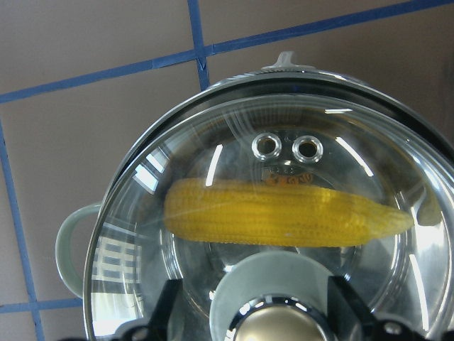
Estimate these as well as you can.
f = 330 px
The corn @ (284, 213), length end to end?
~177 mm

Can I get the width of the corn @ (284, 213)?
~48 mm

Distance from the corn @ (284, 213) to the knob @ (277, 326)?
~99 mm

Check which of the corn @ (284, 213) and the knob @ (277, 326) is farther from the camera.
the corn

